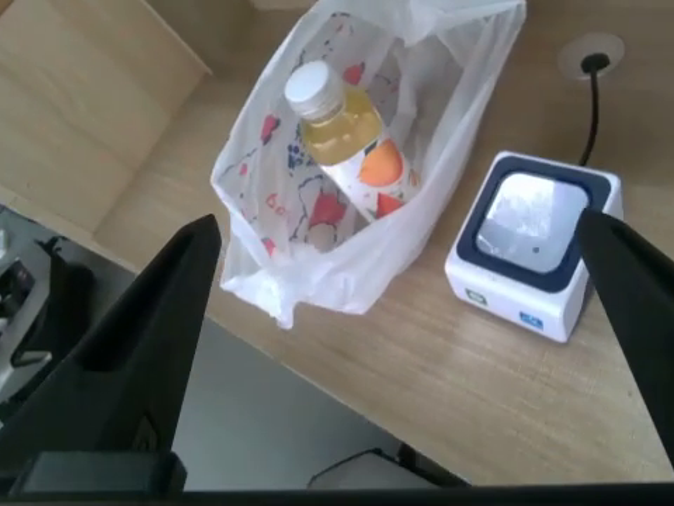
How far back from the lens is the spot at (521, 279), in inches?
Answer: roughly 12.2 in
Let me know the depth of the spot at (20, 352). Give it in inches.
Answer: roughly 60.8 in
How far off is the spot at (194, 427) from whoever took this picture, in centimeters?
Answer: roughly 131.8 cm
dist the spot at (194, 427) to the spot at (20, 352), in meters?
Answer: roughly 0.693 m
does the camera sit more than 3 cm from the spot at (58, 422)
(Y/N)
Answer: Y
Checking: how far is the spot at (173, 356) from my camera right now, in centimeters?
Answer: roughly 9.4 cm
